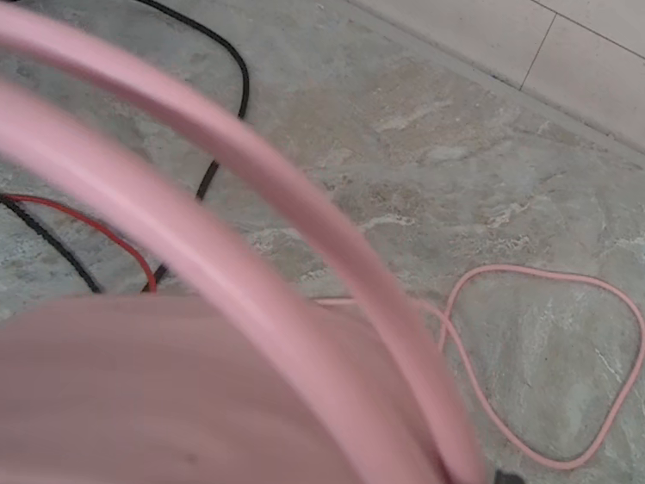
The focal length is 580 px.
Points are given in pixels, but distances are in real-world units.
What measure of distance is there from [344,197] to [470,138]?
123 mm

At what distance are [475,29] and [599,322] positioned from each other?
0.275 m

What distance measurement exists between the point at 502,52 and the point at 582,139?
0.109 meters

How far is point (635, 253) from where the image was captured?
0.432 m

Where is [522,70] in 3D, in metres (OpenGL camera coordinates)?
(0.189, 0.152, -0.517)

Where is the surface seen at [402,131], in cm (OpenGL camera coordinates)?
(6.7, 8.4, -47.1)

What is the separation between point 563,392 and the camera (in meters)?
0.380

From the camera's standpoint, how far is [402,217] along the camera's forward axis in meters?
0.433

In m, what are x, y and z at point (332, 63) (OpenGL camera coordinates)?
(0.011, 0.142, -0.496)

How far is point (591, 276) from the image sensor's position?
42.1cm

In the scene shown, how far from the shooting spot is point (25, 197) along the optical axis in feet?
1.375

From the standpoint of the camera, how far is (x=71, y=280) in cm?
39.9

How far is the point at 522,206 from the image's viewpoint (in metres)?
0.445

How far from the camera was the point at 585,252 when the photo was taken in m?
0.430

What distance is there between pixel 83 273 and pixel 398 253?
0.631 ft

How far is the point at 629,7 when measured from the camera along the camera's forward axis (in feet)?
1.371
